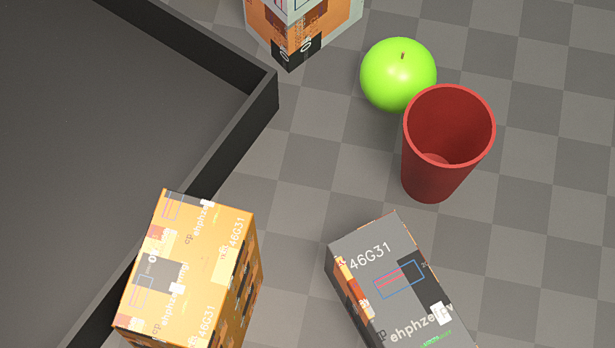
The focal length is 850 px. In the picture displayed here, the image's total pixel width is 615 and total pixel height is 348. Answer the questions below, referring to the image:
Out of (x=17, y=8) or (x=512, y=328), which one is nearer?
(x=512, y=328)

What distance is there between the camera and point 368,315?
2.119 ft

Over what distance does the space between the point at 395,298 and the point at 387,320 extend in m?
0.018

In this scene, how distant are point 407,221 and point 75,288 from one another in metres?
0.295

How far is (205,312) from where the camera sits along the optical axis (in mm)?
547

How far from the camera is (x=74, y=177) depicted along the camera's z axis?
766mm

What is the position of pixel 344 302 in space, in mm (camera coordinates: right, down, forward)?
(31, 109, 719)

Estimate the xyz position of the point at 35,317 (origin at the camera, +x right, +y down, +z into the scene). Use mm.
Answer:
(-230, 122, 719)

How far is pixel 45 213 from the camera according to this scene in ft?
2.471

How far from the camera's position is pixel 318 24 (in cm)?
77.0

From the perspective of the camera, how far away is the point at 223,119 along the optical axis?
2.586 ft

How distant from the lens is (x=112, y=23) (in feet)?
2.704

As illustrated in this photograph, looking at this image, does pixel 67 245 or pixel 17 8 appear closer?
pixel 67 245

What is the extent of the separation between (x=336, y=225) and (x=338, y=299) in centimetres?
6.7

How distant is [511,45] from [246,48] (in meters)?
0.256

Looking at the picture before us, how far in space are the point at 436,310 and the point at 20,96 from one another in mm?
433

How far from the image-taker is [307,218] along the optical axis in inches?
29.80

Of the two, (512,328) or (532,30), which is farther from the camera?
(532,30)

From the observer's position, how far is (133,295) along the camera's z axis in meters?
0.551

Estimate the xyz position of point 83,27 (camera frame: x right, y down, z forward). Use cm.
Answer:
(-21.7, -14.2, 82.2)

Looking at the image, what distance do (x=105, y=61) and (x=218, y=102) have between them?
0.117 meters
